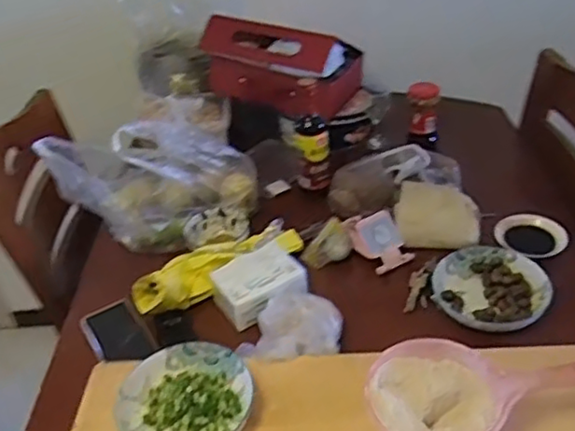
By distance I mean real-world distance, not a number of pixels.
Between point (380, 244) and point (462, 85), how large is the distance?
586 millimetres

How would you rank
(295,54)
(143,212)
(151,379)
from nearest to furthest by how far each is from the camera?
(151,379), (143,212), (295,54)

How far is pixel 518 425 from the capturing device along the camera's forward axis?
776 mm

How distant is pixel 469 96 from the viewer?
57.49 inches

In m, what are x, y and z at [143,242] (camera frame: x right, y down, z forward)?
(-0.252, 0.046, 1.112)

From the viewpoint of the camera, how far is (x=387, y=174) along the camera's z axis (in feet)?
3.75

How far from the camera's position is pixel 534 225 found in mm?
1085

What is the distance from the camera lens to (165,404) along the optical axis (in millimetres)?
809

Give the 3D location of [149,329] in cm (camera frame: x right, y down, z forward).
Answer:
(-21.4, 17.8, 99.1)

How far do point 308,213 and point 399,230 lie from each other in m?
0.20

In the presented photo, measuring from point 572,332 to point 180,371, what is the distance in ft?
1.85

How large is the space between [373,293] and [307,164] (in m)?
0.29

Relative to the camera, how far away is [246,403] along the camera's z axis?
817 mm

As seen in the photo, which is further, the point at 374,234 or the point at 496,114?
the point at 496,114

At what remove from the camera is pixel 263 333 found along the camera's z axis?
905 mm

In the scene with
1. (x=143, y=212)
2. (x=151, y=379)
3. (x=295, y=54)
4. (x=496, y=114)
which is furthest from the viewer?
(x=496, y=114)

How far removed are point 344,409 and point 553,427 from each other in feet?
0.84

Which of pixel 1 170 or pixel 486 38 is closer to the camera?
pixel 1 170

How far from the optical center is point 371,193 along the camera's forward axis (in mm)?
1145

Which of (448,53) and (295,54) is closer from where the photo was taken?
(295,54)

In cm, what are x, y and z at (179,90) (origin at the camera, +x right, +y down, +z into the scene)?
(-23.8, -27.7, 140.4)

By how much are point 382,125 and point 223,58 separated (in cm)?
36.4

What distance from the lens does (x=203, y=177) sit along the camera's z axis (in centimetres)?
115.4
